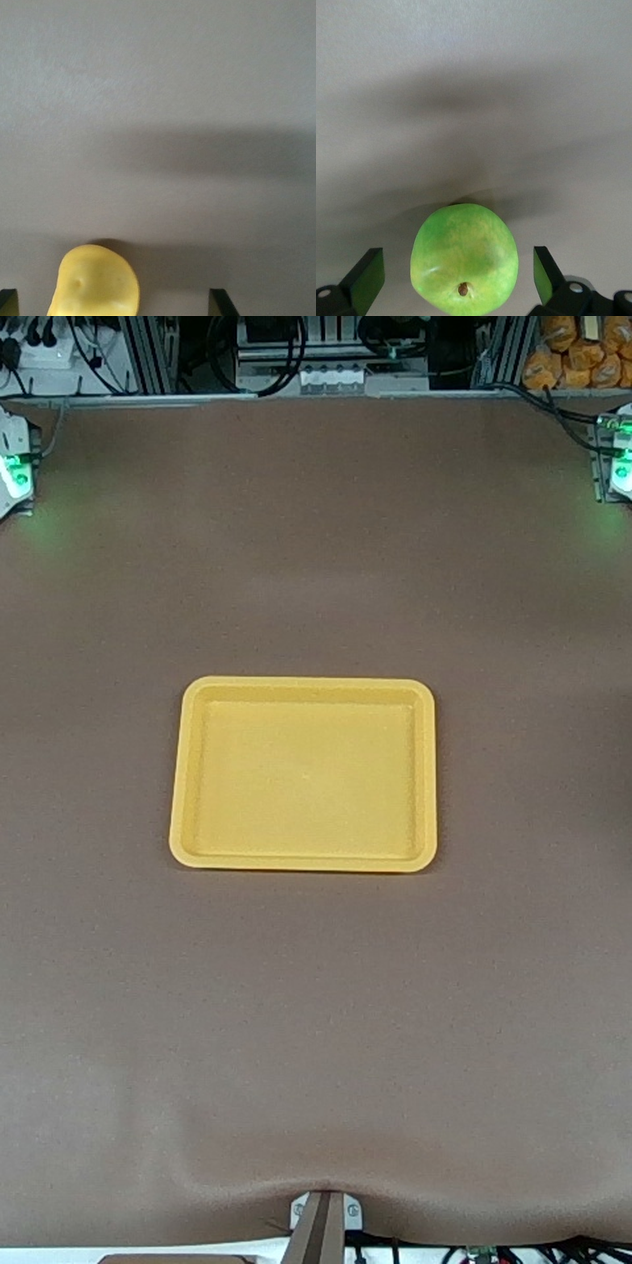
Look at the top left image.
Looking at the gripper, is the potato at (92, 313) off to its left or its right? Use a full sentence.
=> Relative to the end effector, the potato at (92, 313) falls on the left.
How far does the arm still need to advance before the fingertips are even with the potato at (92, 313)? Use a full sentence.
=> Counting only the direction the gripper points, the potato at (92, 313) is ahead of the jaw tips by 1.8 cm.
